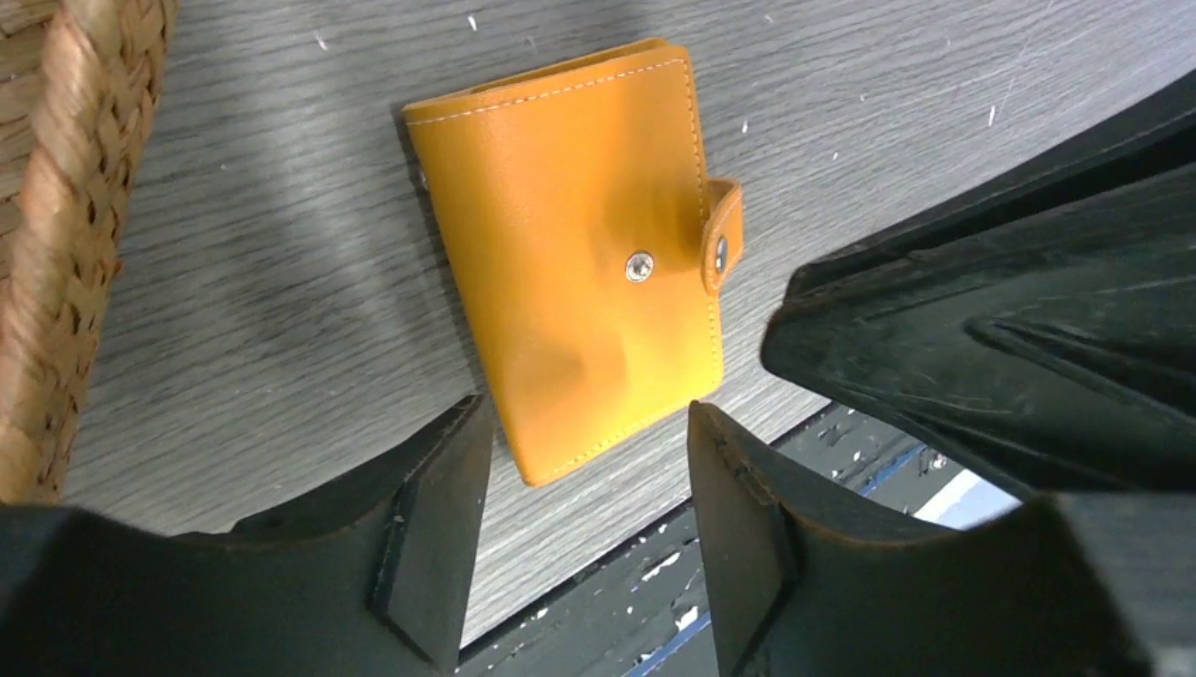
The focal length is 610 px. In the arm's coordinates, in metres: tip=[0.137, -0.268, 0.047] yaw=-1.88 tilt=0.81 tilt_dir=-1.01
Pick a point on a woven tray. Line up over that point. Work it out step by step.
Woven tray: pixel (81, 45)
Going straight down, the gripper lands at: (548, 393)
Offset right in the picture ≈ -0.081 m
Offset up in the picture ≈ 0.072 m
Picture right, in the arm's axes = (cos(yaw), sin(yaw)) = (cos(-1.88), sin(-1.88)) = (-0.304, -0.953)
Picture up, in the arm's axes = (-sin(yaw), cos(yaw)) = (0.953, -0.304)
Move = offset right * picture right + offset up * picture up = -0.081 * (-0.304, -0.953) + 0.072 * (0.953, -0.304) = (0.093, 0.055) m
Target = tip + move = (0.137, -0.268) + (0.093, 0.055) = (0.230, -0.213) m
Distance to move = sqrt(0.093^2 + 0.055^2) = 0.108 m
Lined up to begin with (within 0.02 m)? 0.108 >= 0.02, so no
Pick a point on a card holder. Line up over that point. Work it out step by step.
Card holder: pixel (591, 224)
Going straight down, the gripper lands at: (548, 393)
Offset right in the picture ≈ 0.010 m
Offset up in the picture ≈ 0.045 m
Picture right, in the arm's axes = (cos(yaw), sin(yaw)) = (cos(-1.88), sin(-1.88)) = (-0.304, -0.953)
Picture up, in the arm's axes = (-sin(yaw), cos(yaw)) = (0.953, -0.304)
Move = offset right * picture right + offset up * picture up = 0.010 * (-0.304, -0.953) + 0.045 * (0.953, -0.304) = (0.040, -0.023) m
Target = tip + move = (0.137, -0.268) + (0.040, -0.023) = (0.177, -0.291) m
Distance to move = sqrt(0.040^2 + (-0.023)^2) = 0.046 m
Lined up to begin with (within 0.02 m)? 0.046 >= 0.02, so no
